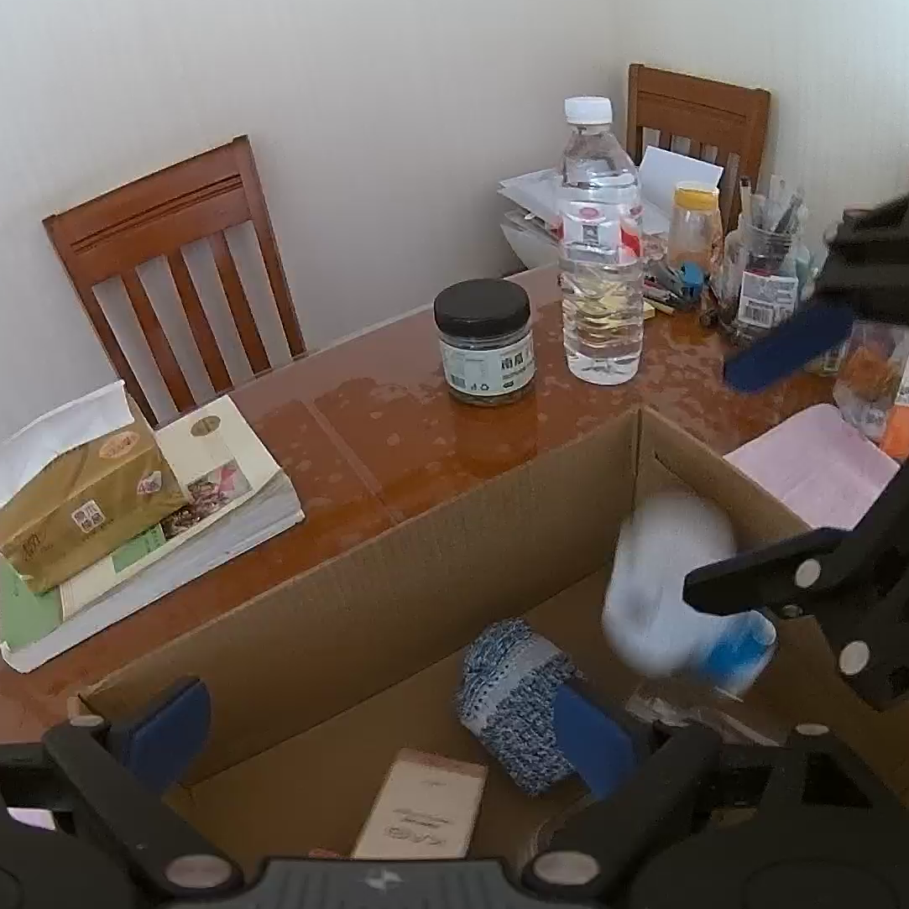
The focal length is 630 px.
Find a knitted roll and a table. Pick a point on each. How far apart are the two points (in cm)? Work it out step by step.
Knitted roll: pixel (516, 713), depth ≈ 25.8 cm
Table: pixel (357, 428), depth ≈ 47.8 cm
Gap across the image ≈ 17.8 cm
Depth gap = 47.8 − 25.8 = 22.0 cm
Total distance = √(gap across the image² + depth gap²) = √(17.8² + 22.0²) = 28.3 cm
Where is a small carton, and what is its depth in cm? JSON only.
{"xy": [424, 806], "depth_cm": 23.3}
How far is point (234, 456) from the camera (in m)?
0.445
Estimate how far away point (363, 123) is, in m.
0.998
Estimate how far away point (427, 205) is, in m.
1.158
